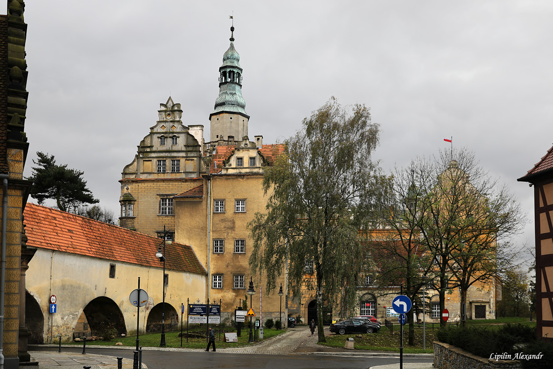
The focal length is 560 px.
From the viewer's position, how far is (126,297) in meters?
35.2

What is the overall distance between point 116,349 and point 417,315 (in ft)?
79.0

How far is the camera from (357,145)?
34.2 m

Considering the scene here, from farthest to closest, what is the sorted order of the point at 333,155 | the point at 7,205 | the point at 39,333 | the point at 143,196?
the point at 143,196 → the point at 333,155 → the point at 39,333 → the point at 7,205

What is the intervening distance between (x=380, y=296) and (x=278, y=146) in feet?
61.5

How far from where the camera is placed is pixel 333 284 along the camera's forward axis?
32031 mm

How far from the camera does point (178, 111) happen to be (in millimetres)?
53656

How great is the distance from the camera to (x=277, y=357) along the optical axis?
2531cm

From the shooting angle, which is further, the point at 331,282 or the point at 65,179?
the point at 65,179

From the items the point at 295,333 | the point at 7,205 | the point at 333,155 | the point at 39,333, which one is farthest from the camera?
the point at 295,333

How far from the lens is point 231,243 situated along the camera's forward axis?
160 feet

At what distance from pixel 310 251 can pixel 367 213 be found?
4.13 metres

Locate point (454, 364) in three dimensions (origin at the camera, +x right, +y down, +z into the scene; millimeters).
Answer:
(5648, 5688, 17781)

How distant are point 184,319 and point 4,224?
29.8 meters

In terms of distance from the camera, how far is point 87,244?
33.0m

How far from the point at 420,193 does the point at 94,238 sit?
20.6 m

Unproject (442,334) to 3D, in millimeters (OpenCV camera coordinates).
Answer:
(6149, 5543, 20828)

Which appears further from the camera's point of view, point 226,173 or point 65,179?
point 65,179

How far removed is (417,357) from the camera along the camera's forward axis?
92.2ft

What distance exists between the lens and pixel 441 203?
38594mm

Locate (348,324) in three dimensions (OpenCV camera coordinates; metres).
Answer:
(5.26, 10.18, 40.88)

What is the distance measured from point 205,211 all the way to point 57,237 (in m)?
19.6

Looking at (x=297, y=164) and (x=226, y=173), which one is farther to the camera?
(x=226, y=173)
